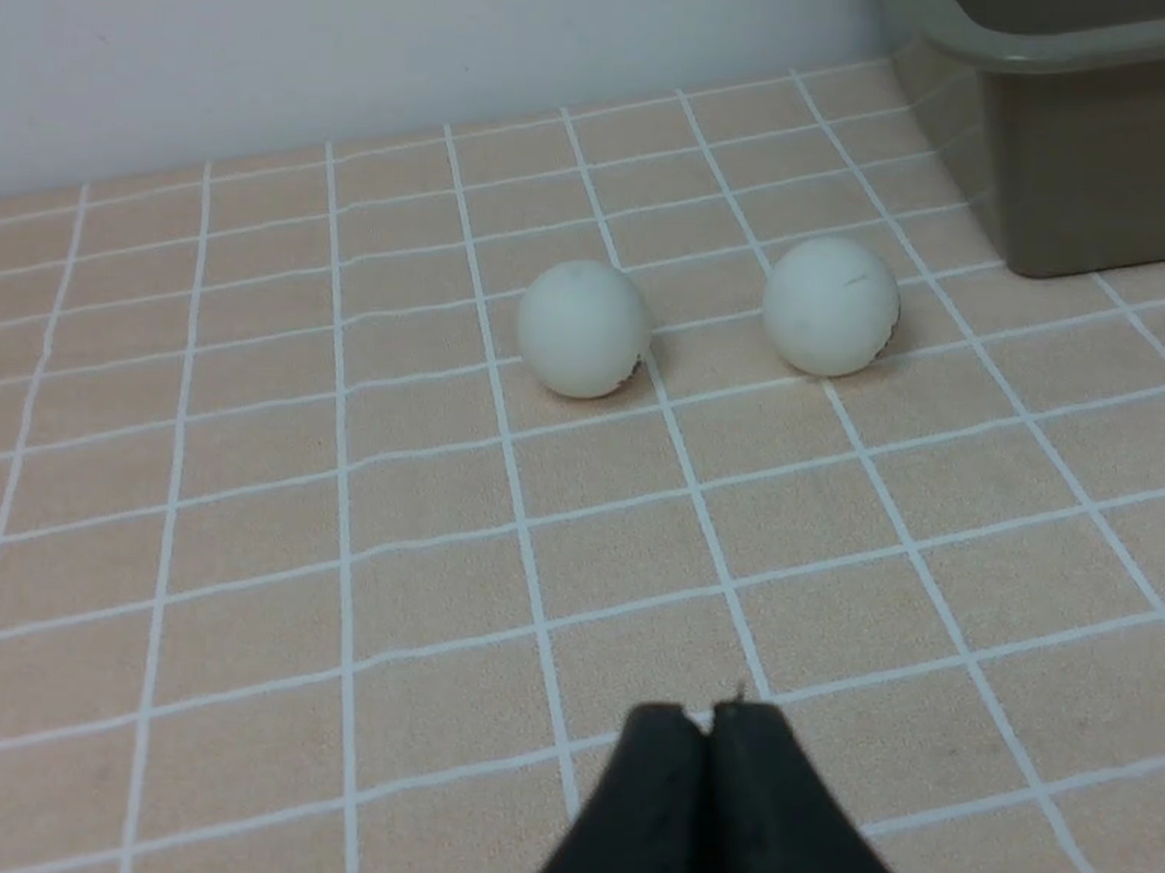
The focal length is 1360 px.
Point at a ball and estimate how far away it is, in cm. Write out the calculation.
Position in the image: (581, 309)
Opposite edges: (535, 281), (631, 376)
Span in pixels = √((631 - 535)² + (376 - 281)²) = 135 px
Real span ≈ 3.8 cm
Depth = focal length × real span / span in pixels = 1360 × 3.8 / 135 = 38.3 cm
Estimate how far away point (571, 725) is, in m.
0.304
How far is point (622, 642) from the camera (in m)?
0.322
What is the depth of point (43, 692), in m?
0.326
